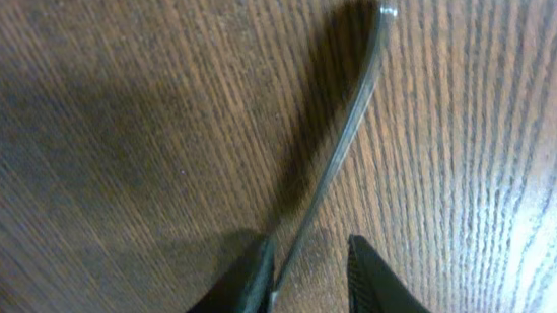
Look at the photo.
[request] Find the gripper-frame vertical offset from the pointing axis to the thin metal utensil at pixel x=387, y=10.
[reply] 64 mm up
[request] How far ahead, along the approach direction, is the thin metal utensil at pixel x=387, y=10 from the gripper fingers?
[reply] around 12 mm
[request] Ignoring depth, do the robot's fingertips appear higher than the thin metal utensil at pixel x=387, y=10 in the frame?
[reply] no
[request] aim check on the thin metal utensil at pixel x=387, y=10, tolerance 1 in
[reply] no
